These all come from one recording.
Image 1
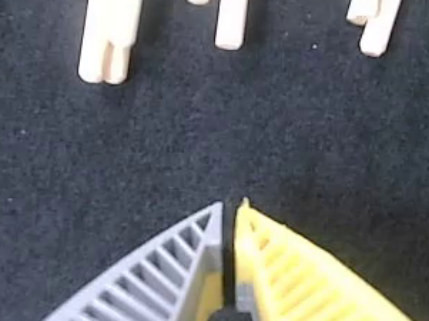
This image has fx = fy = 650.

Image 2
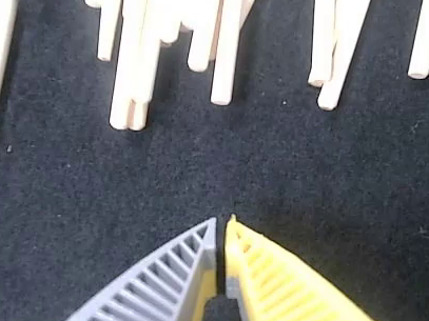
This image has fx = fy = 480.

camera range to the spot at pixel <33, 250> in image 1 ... 15cm
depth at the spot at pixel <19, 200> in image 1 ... 15cm
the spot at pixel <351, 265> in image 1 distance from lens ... 14cm
